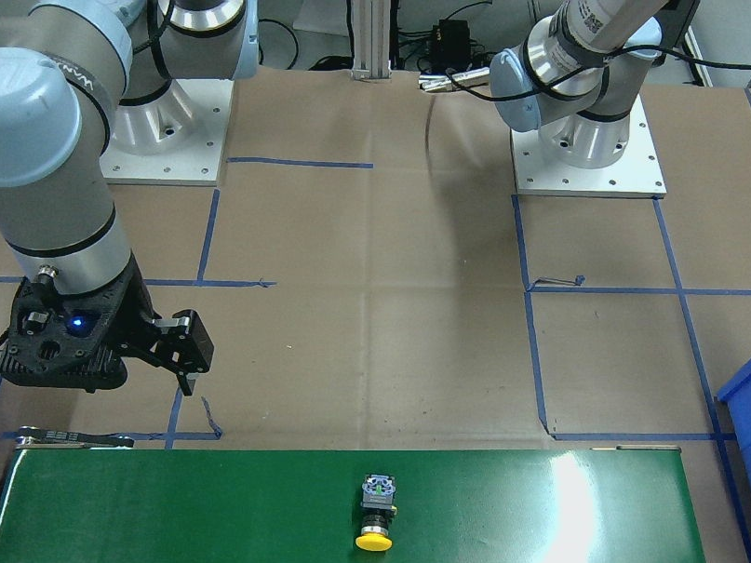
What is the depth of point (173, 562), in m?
0.698
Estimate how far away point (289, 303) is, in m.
0.949
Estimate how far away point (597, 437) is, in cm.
87.2
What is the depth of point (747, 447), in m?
0.849
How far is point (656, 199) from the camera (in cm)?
108.6
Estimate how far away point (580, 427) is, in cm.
87.2
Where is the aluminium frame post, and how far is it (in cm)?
(370, 19), 108.9 cm
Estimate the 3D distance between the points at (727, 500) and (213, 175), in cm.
89.9
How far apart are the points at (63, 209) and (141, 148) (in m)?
0.707
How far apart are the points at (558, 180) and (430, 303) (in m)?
0.330
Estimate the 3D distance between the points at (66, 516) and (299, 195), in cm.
57.6
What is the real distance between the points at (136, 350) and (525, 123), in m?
0.626
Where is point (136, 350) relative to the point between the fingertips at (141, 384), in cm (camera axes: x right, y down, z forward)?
2.7, -3.5, -7.5
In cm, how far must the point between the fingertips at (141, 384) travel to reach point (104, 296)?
16.3
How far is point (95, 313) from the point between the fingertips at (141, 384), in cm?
16.8
